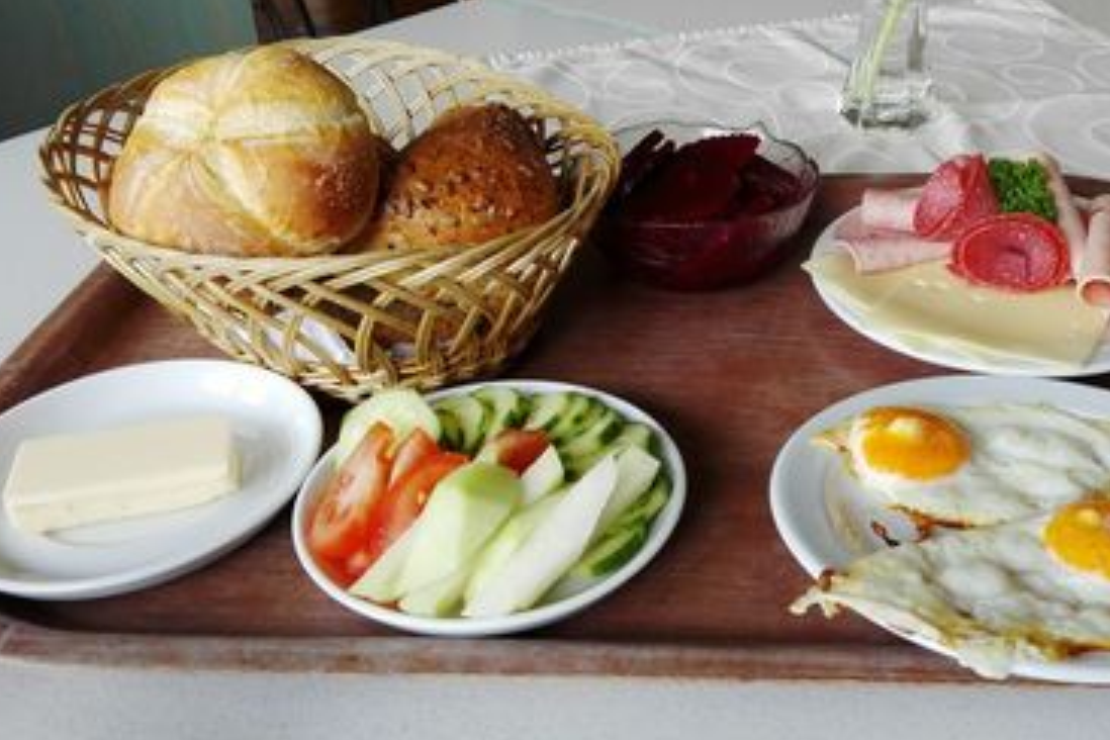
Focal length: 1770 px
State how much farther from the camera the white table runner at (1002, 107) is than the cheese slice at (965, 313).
approx. 25.9 cm
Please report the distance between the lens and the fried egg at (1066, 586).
approx. 57.3 cm
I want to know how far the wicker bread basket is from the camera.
approx. 64.7 cm
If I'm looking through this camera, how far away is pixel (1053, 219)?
approx. 77.6 cm
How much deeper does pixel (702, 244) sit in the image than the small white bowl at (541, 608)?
approx. 17.8 cm
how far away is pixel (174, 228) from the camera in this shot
approx. 65.6 cm
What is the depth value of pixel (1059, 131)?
approx. 96.3 cm
